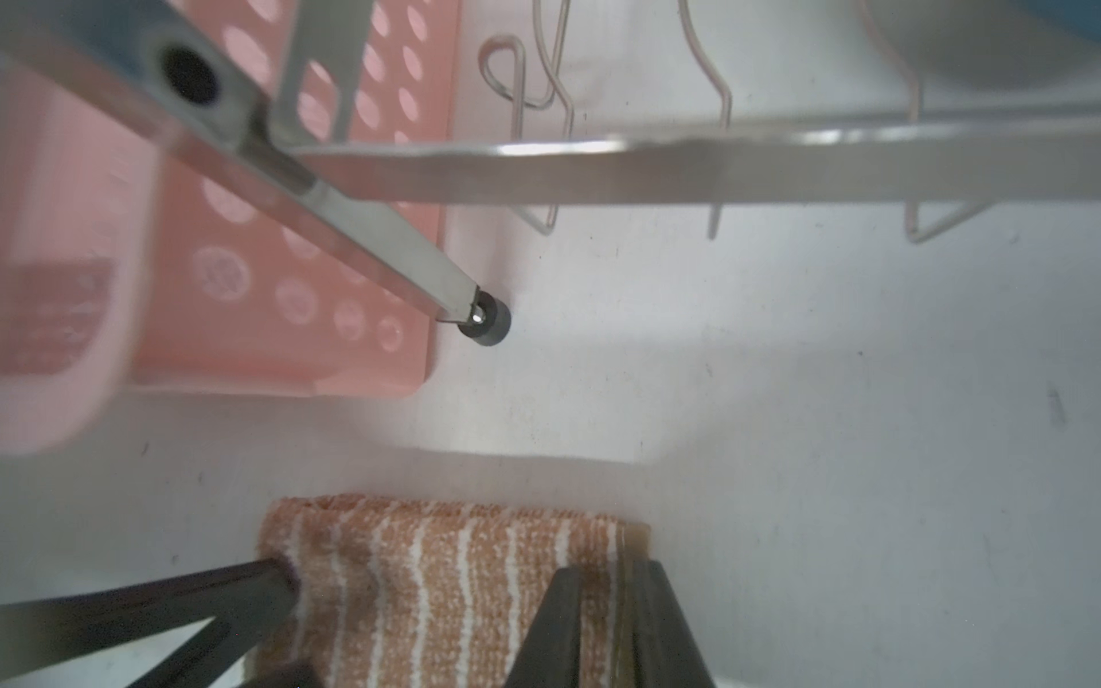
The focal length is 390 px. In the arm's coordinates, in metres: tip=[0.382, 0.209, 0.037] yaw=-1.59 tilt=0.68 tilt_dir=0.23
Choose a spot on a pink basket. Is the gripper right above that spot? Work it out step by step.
Pink basket: at (162, 290)
Going straight down, the gripper lands at: (581, 544)
Offset right in the image ≈ -0.058 m
Offset up in the image ≈ 0.053 m
Image right, in the arm's axes = (cos(yaw), sin(yaw)) = (cos(-1.59), sin(-1.59)) = (-0.019, -1.000)
Image up, in the arm's axes = (-sin(yaw), cos(yaw)) = (1.000, -0.019)
Move = offset right × image right + offset up × image up = -0.058 × (-0.019, -1.000) + 0.053 × (1.000, -0.019) = (0.054, 0.057) m
Goal = tip + move = (0.382, 0.209) + (0.054, 0.057) = (0.436, 0.266) m
Distance to move = √(0.054² + 0.057²) = 0.079 m
Lined up (within 0.02 m)? 0.079 ≥ 0.02, so no
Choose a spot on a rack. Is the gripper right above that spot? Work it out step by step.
Rack: at (120, 51)
Going straight down, the gripper lands at: (581, 544)
Offset right in the image ≈ -0.034 m
Offset up in the image ≈ 0.068 m
Image right, in the arm's axes = (cos(yaw), sin(yaw)) = (cos(-1.59), sin(-1.59)) = (-0.019, -1.000)
Image up, in the arm's axes = (-sin(yaw), cos(yaw)) = (1.000, -0.019)
Move = offset right × image right + offset up × image up = -0.034 × (-0.019, -1.000) + 0.068 × (1.000, -0.019) = (0.069, 0.033) m
Goal = tip + move = (0.382, 0.209) + (0.069, 0.033) = (0.451, 0.242) m
Distance to move = √(0.069² + 0.033²) = 0.076 m
Lined up (within 0.02 m)? 0.076 ≥ 0.02, so no
